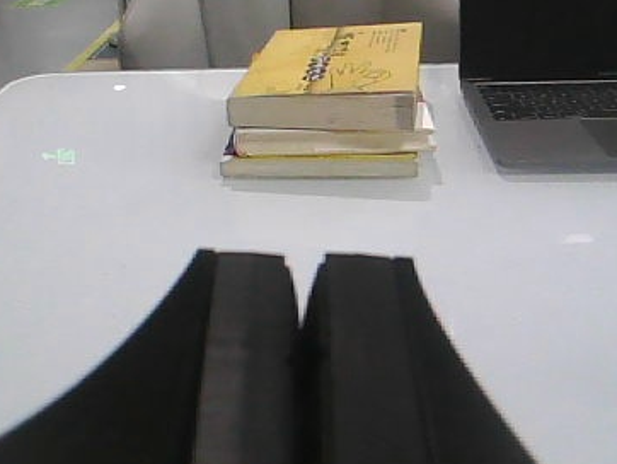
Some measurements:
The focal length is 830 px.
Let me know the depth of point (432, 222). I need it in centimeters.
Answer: 57.6 centimeters
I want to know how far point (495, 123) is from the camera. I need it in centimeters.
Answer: 71.0 centimeters
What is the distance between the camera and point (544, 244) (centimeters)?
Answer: 54.3 centimeters
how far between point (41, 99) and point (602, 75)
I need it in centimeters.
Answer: 55.4 centimeters
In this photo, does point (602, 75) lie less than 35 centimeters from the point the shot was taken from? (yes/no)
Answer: No
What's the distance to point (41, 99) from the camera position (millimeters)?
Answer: 823 millimeters
